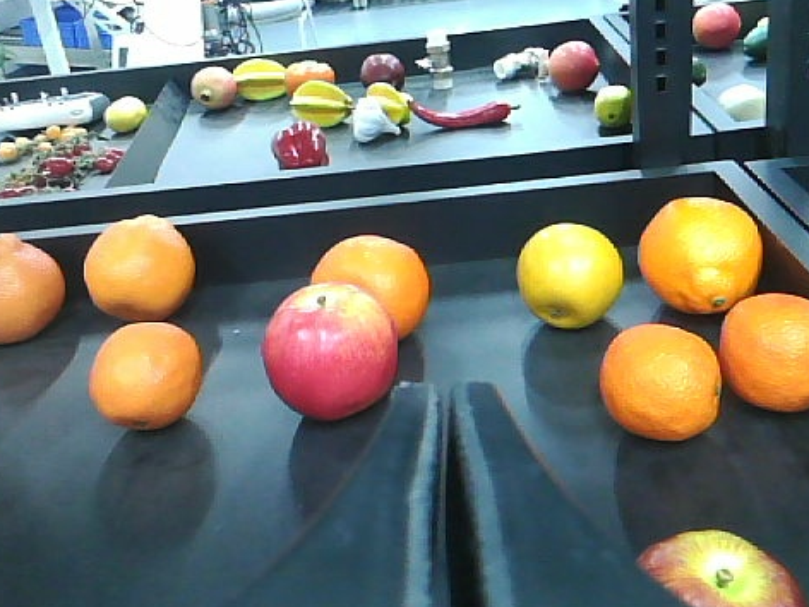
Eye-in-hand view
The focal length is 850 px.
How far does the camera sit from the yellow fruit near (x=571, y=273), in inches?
About 26 inches from the camera.
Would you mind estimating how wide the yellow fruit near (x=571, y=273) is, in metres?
About 0.09 metres across.
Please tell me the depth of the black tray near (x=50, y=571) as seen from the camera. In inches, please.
I'd say 20 inches.
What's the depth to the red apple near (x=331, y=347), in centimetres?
58 centimetres.
